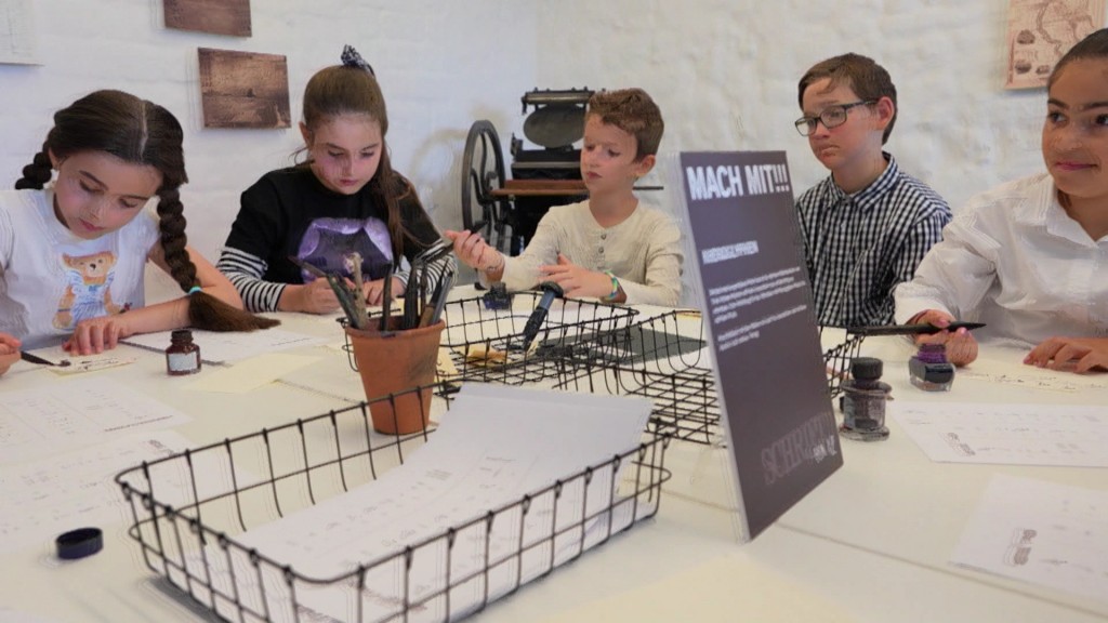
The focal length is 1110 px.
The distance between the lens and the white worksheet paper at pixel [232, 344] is 131.6 centimetres.
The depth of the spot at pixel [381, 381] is 96.1 centimetres.
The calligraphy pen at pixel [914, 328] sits 113.5 centimetres from the camera.
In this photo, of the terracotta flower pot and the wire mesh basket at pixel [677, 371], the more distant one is the wire mesh basket.
